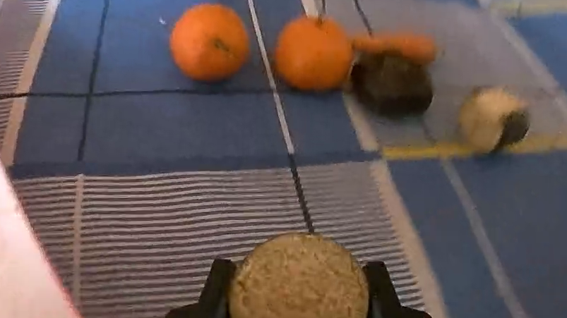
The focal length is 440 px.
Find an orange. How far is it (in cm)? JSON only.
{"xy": [207, 37], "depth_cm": 19.8}
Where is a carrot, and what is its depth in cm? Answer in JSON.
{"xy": [415, 46], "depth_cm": 25.4}
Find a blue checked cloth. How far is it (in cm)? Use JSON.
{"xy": [560, 253], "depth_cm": 18.9}
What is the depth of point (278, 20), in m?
0.27
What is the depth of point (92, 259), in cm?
14.8
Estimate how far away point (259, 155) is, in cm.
19.7
